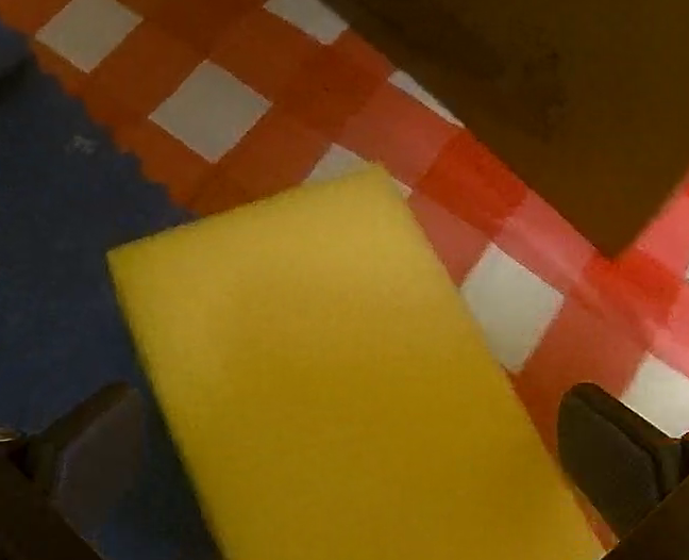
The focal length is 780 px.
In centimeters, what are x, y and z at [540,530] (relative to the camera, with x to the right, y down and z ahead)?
(4.0, 5.2, 15.4)

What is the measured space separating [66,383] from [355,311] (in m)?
0.08

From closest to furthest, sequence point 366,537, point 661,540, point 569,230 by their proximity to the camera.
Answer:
point 661,540 → point 366,537 → point 569,230

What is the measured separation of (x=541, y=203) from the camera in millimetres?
227

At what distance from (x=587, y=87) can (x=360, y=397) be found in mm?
92

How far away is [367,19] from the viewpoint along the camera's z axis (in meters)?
0.24

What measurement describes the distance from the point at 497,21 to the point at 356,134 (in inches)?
2.27

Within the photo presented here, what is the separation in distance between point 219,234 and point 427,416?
6.0cm

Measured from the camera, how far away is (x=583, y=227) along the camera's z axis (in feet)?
0.72

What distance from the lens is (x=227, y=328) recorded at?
0.17m

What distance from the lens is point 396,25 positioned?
230 mm

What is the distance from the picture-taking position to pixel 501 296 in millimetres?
215

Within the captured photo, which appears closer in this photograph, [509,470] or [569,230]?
[509,470]

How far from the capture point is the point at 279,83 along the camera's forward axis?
0.788ft

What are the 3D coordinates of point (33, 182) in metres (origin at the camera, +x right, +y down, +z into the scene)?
(-0.090, -0.027, 0.217)

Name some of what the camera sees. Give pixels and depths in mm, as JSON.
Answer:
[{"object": "yellow sponge", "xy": [343, 405], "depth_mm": 162}]

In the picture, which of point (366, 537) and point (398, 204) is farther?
point (398, 204)

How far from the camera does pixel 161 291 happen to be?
0.554 feet
